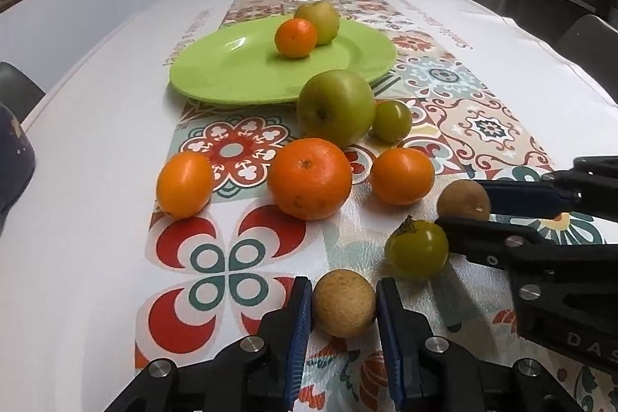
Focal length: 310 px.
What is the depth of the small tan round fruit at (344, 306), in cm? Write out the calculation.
True size: about 2.6 cm
Opposite edges: (344, 268), (344, 338)
Size in pixels = 338 - 268 = 70 px
Distance = focal length * true size / size in pixels = 310 * 2.6 / 70 = 11.5 cm
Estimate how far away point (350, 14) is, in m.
0.412
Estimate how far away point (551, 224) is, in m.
0.165
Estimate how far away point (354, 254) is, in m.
0.150
